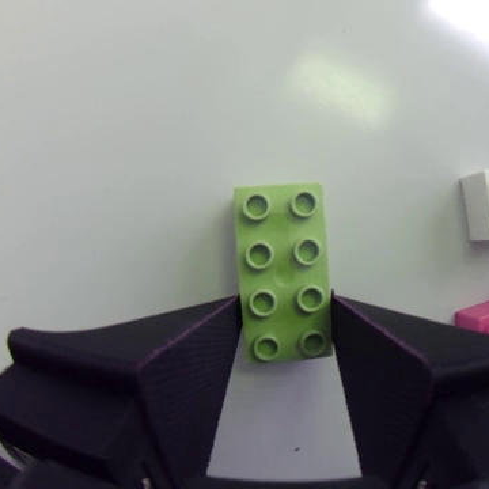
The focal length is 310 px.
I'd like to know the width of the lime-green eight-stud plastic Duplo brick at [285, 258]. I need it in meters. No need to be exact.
About 0.03 m.

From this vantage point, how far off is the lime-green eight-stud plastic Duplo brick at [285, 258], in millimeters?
About 104 mm.

